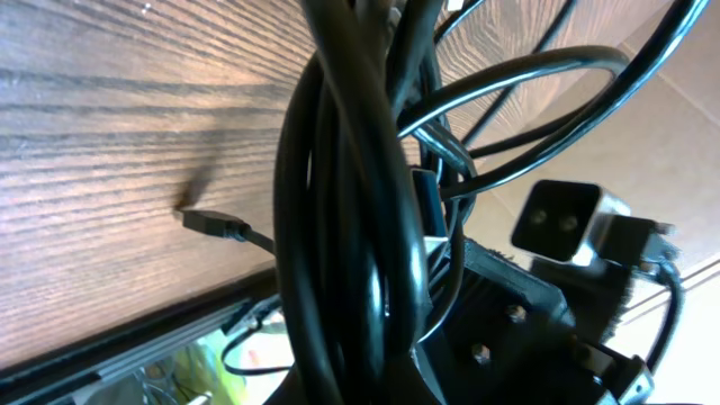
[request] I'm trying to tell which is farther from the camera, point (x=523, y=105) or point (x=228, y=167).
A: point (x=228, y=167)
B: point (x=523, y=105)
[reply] B
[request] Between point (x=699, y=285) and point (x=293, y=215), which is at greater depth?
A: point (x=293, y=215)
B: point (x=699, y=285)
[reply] B
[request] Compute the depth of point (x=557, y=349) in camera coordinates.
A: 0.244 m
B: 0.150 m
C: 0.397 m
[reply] B
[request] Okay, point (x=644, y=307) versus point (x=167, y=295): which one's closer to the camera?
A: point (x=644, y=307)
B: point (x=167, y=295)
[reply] B
